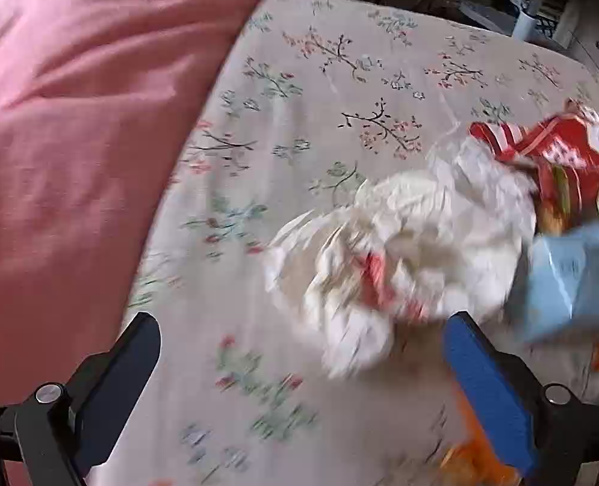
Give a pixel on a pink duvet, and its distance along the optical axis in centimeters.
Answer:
[2, 154], 15.3 centimeters

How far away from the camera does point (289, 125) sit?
221mm

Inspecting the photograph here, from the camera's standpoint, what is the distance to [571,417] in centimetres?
5.9

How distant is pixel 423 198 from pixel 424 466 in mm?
124

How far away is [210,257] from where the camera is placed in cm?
17.6

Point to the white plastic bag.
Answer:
[399,257]

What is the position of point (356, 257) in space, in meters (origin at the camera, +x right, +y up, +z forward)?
(0.024, -0.006, 0.155)

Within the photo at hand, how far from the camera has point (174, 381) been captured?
0.147 m

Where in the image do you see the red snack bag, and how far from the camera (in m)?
(555,151), 0.204 m

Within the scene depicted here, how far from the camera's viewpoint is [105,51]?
0.202 metres

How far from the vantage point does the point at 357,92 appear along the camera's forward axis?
0.242m

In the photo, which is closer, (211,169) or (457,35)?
(211,169)

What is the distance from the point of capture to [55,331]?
0.460ft

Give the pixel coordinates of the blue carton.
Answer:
(580, 287)

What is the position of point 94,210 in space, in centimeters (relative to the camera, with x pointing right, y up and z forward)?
(-10.5, 1.5, 16.9)

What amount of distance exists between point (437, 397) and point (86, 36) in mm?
305

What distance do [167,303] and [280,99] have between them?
14.9 cm

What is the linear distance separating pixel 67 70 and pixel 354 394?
0.251 meters

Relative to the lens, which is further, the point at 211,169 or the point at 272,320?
the point at 211,169

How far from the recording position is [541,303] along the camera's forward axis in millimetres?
136
